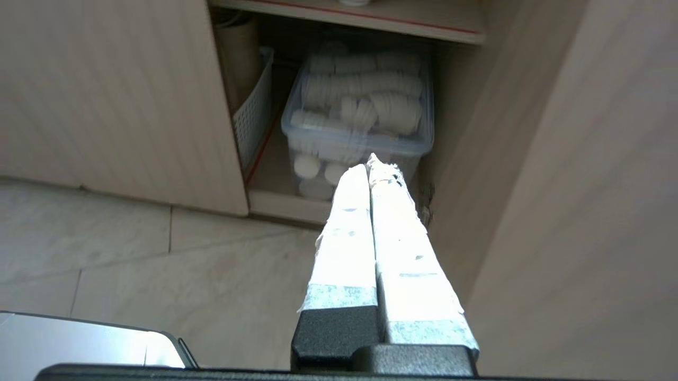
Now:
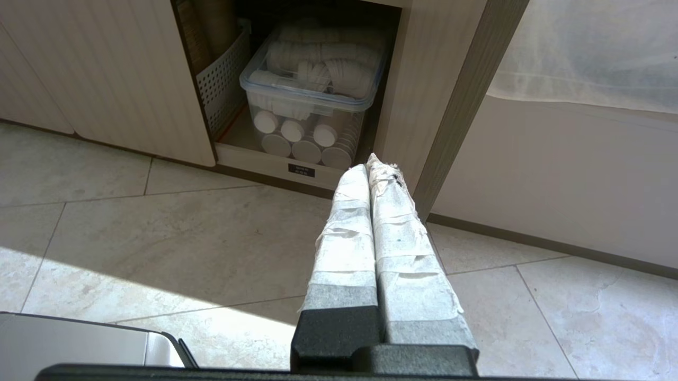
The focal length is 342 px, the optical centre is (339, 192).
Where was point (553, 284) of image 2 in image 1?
hidden
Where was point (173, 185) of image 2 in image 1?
[200, 238]
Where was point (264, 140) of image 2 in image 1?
[302, 184]
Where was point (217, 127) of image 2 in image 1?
[245, 170]
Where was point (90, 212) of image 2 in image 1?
[111, 279]
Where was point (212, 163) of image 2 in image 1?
[244, 211]
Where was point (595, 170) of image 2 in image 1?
out of view
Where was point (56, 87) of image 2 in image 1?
[62, 140]
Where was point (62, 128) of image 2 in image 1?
[66, 182]
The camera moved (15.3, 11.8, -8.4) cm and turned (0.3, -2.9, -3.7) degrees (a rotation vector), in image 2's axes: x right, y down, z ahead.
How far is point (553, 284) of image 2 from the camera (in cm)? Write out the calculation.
In image 1: hidden, so can't triangulate
Depth ≈ 83.6 cm
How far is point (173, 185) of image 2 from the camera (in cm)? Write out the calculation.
In image 1: (200, 238)
Lens distortion: small
With the camera's turn undone = (200, 238) rotated by (-0.3, 2.9, 3.7) degrees = (217, 231)
Disparity in y = 231 - 185 = 46 px
Pixels from centre = 231 - 192 = 39 px
Depth = (focal length × move down - pixels from centre × move ahead) / disparity = (342 × 11.8 - 39 × (-8.4)) / 46 = (4035.6 - (-327.6)) / 46 = 4363.2 / 46 = 94.9 cm
